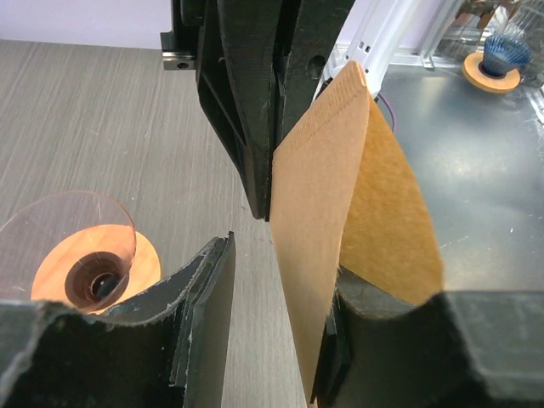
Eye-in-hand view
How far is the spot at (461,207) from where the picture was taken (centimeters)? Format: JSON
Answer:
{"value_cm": 57.2}
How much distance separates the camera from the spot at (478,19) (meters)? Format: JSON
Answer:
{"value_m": 0.734}
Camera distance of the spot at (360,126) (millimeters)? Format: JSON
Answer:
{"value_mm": 77}
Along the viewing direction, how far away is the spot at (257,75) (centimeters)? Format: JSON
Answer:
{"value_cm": 13.1}
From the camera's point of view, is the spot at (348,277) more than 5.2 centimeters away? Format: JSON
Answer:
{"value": true}
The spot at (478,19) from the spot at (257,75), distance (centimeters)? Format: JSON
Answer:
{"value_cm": 84.5}
